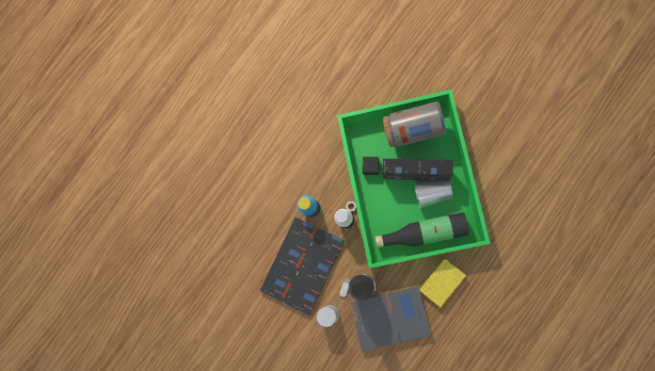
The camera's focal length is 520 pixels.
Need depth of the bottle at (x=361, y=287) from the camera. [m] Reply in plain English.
Depth: 1.11 meters.

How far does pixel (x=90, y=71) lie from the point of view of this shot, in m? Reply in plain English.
Close to 1.54 meters.

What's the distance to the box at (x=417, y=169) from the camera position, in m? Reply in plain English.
Depth: 1.27 meters.

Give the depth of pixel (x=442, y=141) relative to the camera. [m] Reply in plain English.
Roughly 1.37 meters from the viewpoint.

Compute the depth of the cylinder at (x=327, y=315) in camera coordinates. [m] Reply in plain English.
About 1.26 meters.

